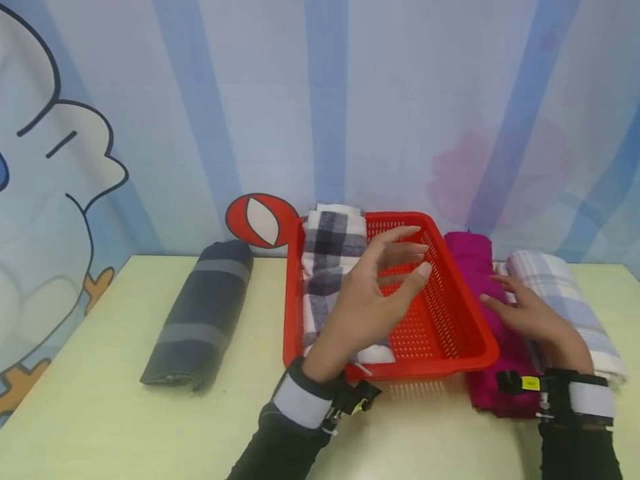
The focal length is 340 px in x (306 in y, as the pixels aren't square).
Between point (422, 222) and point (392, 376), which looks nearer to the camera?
point (392, 376)

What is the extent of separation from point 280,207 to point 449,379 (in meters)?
0.422

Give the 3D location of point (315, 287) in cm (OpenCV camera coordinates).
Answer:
(-0.7, 8.0, 52.7)

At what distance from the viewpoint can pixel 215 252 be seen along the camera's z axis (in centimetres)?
66.7

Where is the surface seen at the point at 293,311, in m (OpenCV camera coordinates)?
(-0.037, 0.109, 0.476)

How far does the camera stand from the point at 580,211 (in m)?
0.601

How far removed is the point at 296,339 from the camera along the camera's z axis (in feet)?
1.427

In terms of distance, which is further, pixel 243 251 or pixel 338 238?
pixel 243 251

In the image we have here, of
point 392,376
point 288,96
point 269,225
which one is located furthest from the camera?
point 269,225

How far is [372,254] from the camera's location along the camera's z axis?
32.7 centimetres

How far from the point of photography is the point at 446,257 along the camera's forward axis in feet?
1.809

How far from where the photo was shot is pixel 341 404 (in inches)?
12.25

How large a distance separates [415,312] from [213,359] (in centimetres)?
33.0

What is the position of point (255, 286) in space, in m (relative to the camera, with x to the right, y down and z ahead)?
(-0.127, 0.102, 0.687)

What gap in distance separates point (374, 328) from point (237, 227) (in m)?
0.443

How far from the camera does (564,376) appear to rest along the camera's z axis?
14.11 inches

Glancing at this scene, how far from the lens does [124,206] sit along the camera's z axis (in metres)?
0.655

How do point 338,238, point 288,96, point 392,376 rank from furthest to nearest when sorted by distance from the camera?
point 338,238
point 288,96
point 392,376

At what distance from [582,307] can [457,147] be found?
0.337 meters

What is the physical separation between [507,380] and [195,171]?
22.47 inches

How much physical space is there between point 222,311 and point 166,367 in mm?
115

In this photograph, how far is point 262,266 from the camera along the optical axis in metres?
0.776
